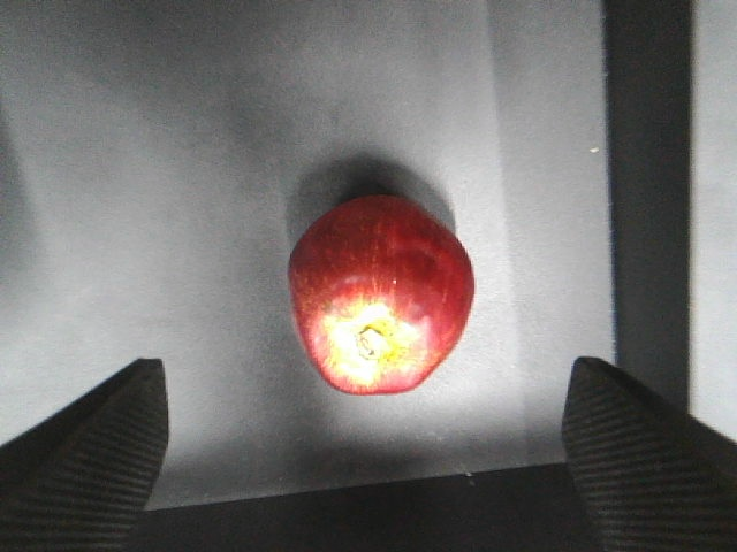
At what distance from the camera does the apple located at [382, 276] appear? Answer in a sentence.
Seen from the camera, the apple located at [382, 276] lies at a depth of 19.2 centimeters.
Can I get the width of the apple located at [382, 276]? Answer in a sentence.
The span of the apple located at [382, 276] from edge to edge is 7.1 centimeters.
